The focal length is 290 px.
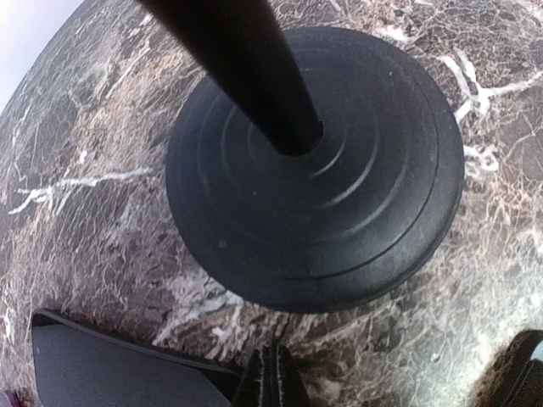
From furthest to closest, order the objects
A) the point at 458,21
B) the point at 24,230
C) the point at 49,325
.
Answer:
the point at 24,230, the point at 49,325, the point at 458,21

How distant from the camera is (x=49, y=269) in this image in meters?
0.15

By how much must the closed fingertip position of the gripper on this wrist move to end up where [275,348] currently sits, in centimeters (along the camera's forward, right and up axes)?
(0.4, 0.1, 0.2)

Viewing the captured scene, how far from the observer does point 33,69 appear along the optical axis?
0.23 meters

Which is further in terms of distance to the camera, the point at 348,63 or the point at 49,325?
the point at 49,325

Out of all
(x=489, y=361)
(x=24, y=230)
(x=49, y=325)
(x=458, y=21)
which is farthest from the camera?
(x=24, y=230)

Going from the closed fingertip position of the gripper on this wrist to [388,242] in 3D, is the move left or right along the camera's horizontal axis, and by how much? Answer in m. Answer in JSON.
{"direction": "right", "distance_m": 0.034}

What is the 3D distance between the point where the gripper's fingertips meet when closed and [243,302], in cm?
2.4

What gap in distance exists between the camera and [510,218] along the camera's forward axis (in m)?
0.08

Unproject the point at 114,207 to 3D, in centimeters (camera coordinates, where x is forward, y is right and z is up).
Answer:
(13.6, -7.6, -0.1)

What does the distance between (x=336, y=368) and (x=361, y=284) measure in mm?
35

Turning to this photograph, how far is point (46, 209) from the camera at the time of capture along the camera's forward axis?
15.8 cm

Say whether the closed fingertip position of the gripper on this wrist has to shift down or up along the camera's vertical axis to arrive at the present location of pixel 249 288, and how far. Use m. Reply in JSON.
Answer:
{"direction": "up", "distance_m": 0.026}

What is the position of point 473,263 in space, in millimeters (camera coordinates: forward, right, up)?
(82, 72, -20)

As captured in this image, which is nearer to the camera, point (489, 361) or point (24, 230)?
point (489, 361)

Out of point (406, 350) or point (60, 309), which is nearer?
point (406, 350)

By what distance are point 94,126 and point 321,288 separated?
16.1cm

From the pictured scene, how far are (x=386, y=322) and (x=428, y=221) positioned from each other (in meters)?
0.04

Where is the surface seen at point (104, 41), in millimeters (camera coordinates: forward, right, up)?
(181, -126, 129)

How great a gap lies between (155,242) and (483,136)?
0.471 ft

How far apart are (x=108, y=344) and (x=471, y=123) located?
0.19 meters

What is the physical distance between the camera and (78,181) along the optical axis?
151 mm

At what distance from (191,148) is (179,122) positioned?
17 millimetres

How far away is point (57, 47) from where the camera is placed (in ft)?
0.71

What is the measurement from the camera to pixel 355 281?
0.271 feet

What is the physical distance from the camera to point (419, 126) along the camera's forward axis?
0.270 feet

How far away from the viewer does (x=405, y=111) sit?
0.276 ft
